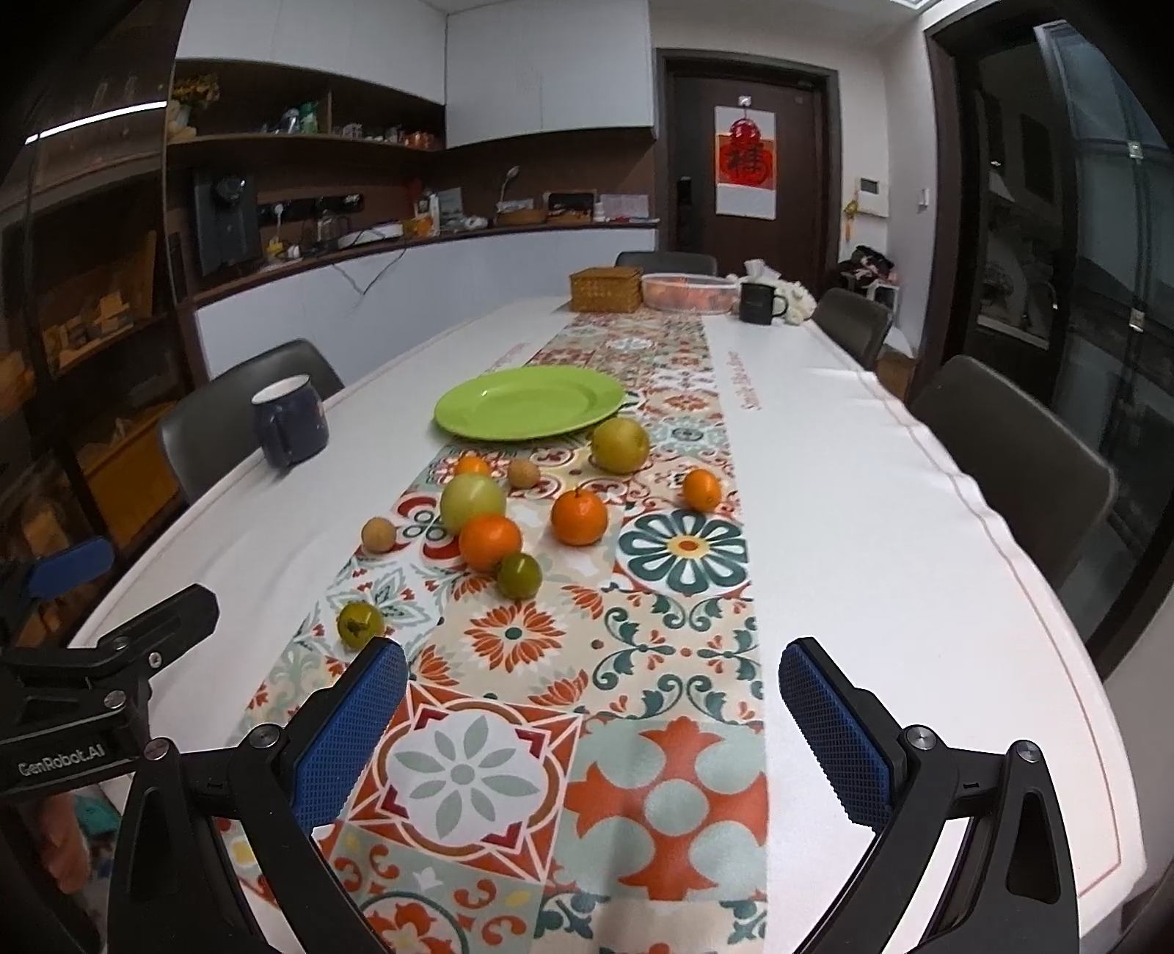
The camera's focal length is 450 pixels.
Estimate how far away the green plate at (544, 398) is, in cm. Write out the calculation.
Actual size ≈ 21.8 cm
Opposite edges: (434, 418), (622, 387)
Apparent size = sqrt((622 - 434)^2 + (418 - 387)^2) = 191 px
Distance = focal length * actual size / apparent size = 450 * 21.8 / 191 = 51.4 cm
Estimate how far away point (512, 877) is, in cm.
13.8
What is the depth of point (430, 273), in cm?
160.0
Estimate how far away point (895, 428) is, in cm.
48.3
